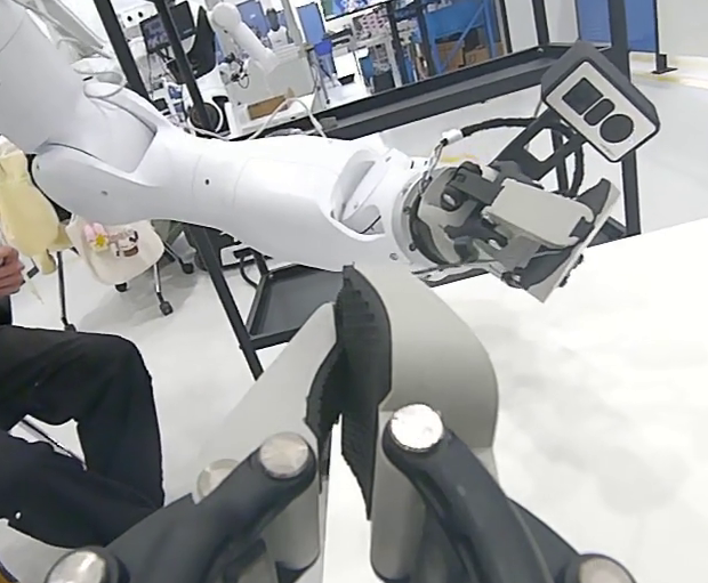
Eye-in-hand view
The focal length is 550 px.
Give me the range from the camera to the spot at pixel (296, 493). Approx. 3.2 inches.
Depth estimate for the spot at pixel (529, 492), please. Approx. 13.5 inches.
In this picture, how far from the camera is the spot at pixel (244, 543)? Approx. 3.0 inches.
How far off is the spot at pixel (554, 310) from the spot at pixel (244, 543)? Approx. 17.9 inches.
Compute the norm of the vector from the spot at pixel (187, 300) to the spot at pixel (612, 99). Approx. 81.1 inches.
